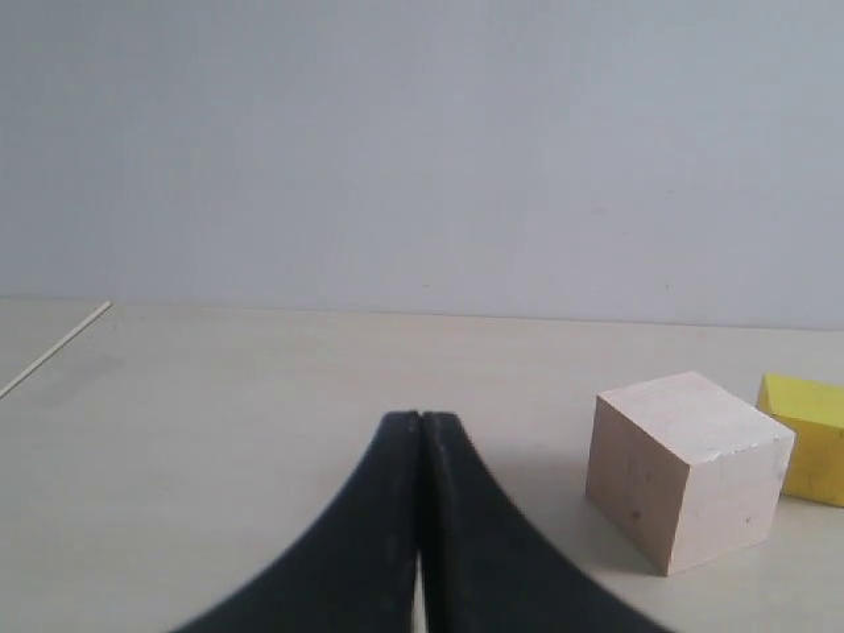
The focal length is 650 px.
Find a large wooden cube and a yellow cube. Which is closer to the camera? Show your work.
Large wooden cube: pixel (685, 468), depth ≈ 35.4 cm
Yellow cube: pixel (809, 434), depth ≈ 43.2 cm
Compare the depths: 35.4 < 43.2
Answer: large wooden cube
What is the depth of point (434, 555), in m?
0.087
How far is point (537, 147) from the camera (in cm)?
64.1
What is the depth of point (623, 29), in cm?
59.9
